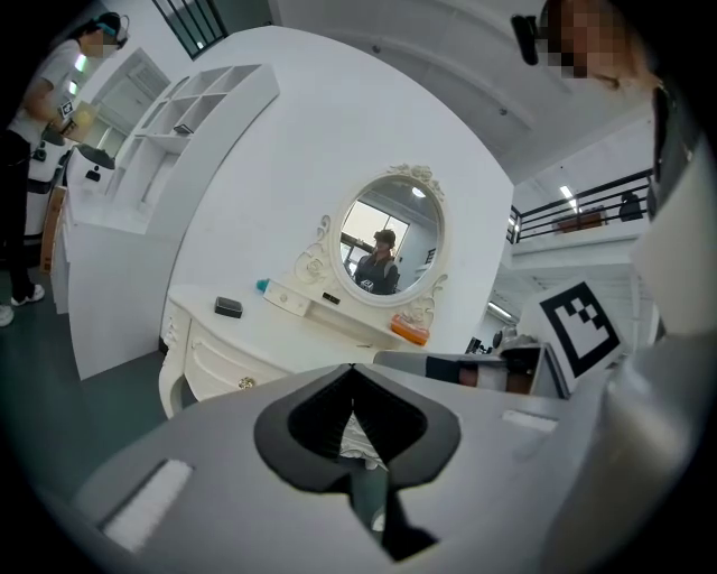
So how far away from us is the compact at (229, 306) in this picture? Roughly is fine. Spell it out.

Fourteen inches

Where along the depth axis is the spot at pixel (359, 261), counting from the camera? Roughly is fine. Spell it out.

Twenty-nine inches

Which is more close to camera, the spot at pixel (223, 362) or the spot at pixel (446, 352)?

The spot at pixel (223, 362)

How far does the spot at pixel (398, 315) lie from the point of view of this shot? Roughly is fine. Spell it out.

Twenty-eight inches

